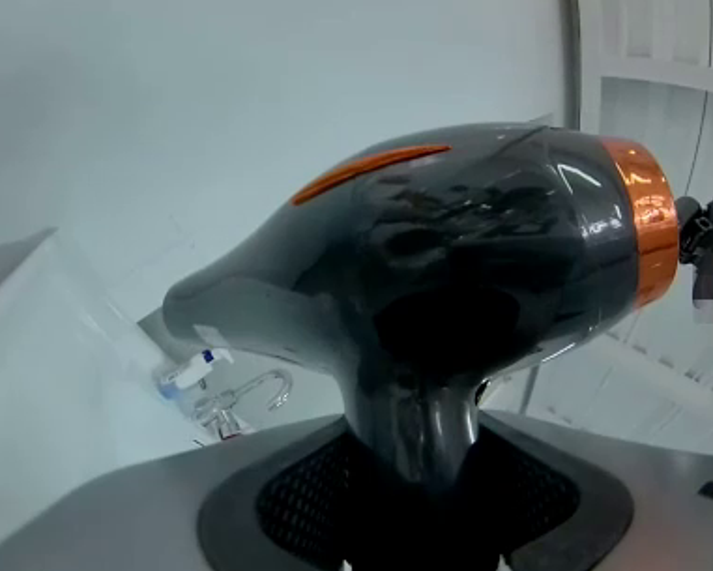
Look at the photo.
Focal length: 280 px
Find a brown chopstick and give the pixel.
no brown chopstick in this image
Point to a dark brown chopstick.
not in the image
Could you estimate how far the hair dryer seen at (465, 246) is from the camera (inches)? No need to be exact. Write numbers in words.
three inches
